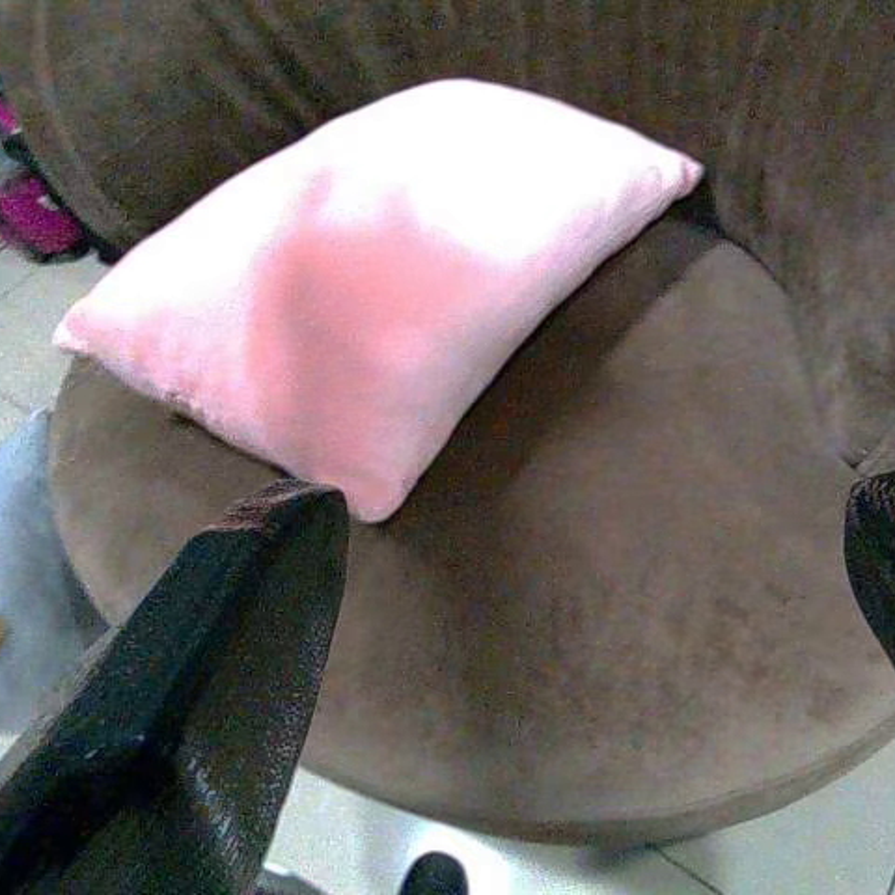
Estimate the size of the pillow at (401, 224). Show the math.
Physical size ≈ 32.4 cm
Edges: (212, 431), (525, 91)
Apparent size = √((525 - 212)² + (431 - 91)²) = 462 px
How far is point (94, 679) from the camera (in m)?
0.06
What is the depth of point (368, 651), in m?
0.43
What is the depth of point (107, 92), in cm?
69.2
